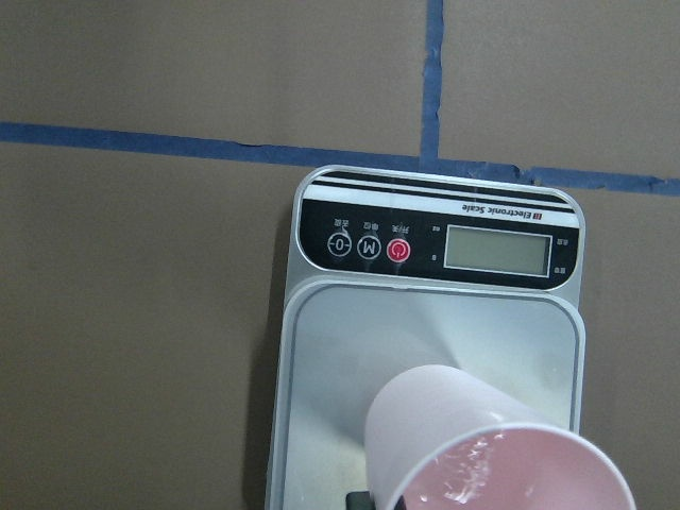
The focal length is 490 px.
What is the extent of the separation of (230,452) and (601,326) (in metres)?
0.210

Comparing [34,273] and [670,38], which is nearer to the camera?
[34,273]

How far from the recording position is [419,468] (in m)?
0.154

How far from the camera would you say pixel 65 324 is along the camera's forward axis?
248 mm

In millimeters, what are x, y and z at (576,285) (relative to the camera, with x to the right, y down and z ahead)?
(119, 14, 249)

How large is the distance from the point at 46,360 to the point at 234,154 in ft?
0.460

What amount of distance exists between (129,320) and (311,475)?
11.8 centimetres

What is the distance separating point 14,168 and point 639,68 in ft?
1.096

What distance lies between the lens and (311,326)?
0.743ft

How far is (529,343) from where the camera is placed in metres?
0.233

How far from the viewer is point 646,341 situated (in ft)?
0.892

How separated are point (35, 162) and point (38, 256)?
1.86 inches

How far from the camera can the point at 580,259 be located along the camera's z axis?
0.249m

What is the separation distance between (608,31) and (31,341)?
1.133 ft

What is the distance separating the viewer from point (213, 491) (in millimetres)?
254

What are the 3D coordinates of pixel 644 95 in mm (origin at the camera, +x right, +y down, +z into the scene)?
(168, -90, 272)

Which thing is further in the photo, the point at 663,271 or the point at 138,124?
the point at 663,271

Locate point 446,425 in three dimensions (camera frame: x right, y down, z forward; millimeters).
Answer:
(36, 57, 168)

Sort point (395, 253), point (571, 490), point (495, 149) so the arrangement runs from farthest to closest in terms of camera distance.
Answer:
1. point (495, 149)
2. point (395, 253)
3. point (571, 490)

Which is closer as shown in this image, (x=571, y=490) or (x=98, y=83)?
(x=571, y=490)

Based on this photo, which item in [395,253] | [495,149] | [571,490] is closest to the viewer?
[571,490]

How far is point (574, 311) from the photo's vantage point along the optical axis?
23.3 cm

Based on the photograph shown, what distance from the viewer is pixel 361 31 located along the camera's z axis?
0.851ft
